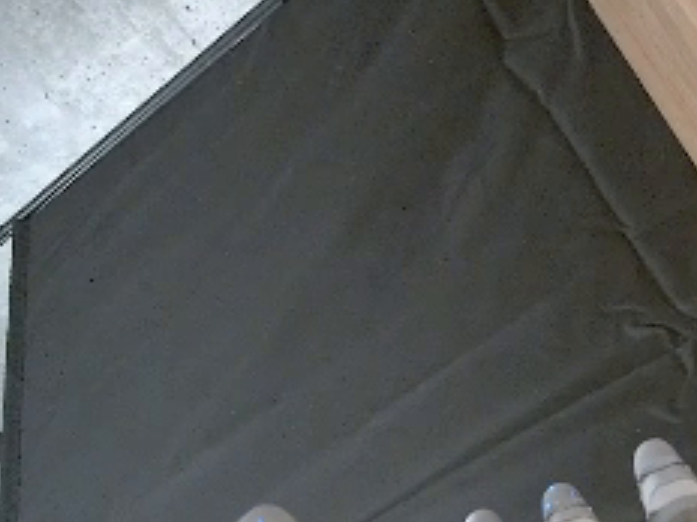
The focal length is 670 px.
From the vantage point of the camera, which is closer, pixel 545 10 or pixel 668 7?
pixel 668 7

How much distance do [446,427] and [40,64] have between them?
0.915 meters

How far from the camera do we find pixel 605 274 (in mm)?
563

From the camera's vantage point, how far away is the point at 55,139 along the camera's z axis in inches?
50.72

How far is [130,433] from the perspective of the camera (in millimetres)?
816

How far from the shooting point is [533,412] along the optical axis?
536mm

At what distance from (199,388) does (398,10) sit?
19.91 inches

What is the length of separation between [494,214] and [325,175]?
0.250 meters

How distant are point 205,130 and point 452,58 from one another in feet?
1.292

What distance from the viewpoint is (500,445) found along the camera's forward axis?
0.538 m

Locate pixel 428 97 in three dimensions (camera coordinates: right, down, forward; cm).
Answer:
(9.9, -17.0, 80.9)

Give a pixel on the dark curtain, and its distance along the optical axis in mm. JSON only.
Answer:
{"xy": [410, 277], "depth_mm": 689}

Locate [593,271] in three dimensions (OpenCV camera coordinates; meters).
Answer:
(0.219, 0.007, 0.571)

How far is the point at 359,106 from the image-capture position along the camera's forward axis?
874 mm

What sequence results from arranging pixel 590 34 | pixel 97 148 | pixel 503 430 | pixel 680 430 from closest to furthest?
pixel 680 430 → pixel 503 430 → pixel 590 34 → pixel 97 148

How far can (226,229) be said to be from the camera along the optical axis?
0.906 meters

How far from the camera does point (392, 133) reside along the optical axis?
0.815 m

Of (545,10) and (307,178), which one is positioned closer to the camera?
(545,10)
